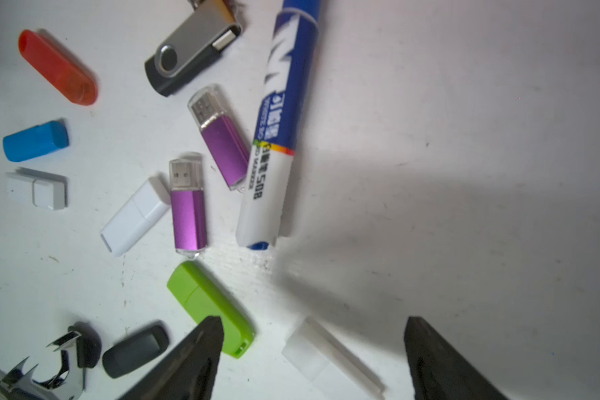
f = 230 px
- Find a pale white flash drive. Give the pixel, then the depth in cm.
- [330, 356], 12 cm
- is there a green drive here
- yes
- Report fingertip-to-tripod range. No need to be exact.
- I can't find the tripod in this picture.
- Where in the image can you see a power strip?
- No power strip in view, so I can't say.
